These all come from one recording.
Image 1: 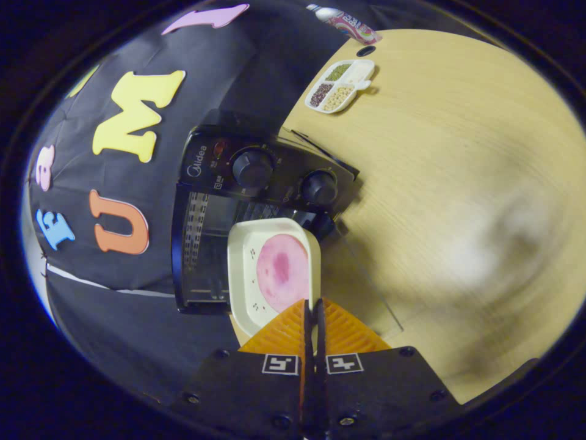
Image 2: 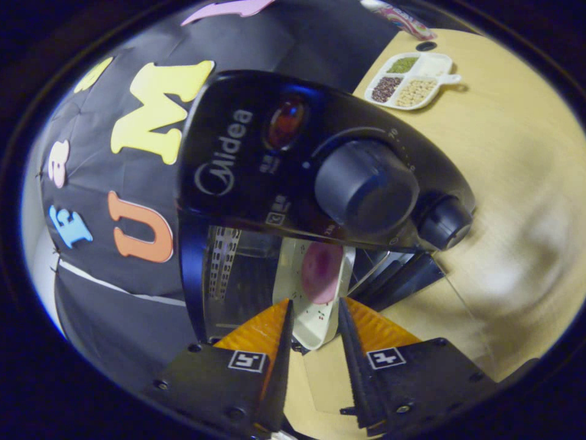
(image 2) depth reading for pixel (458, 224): 7.3 centimeters
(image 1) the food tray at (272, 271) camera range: 17.7 centimeters
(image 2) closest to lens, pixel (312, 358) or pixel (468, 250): pixel (468, 250)
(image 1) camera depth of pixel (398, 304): 17.1 centimeters
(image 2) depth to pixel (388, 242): 9.7 centimeters
